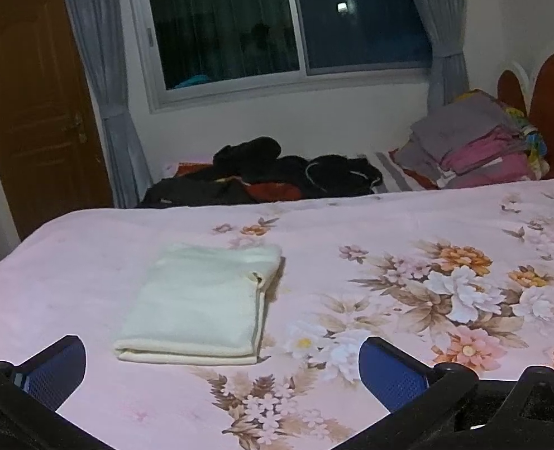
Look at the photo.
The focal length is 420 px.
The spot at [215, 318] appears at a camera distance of 548 millimetres.
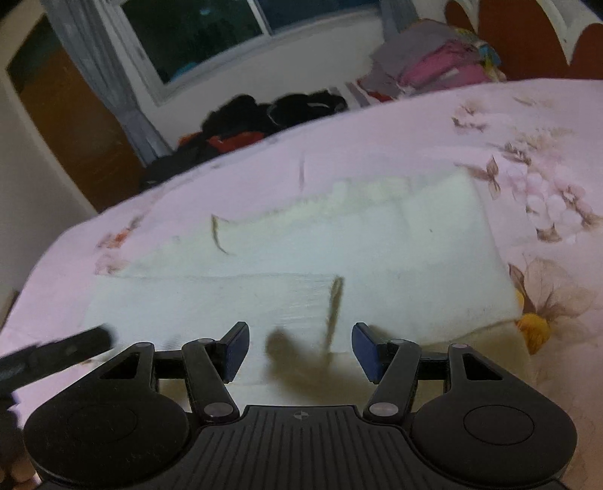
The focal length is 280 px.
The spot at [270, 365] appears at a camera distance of 176 millimetres.
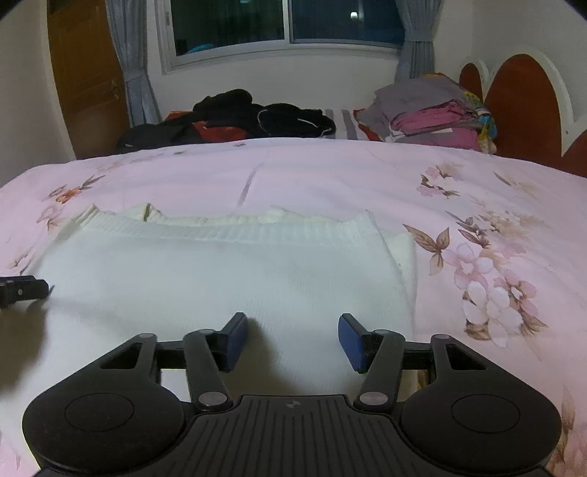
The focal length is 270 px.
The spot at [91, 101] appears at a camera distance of 1559 millimetres.
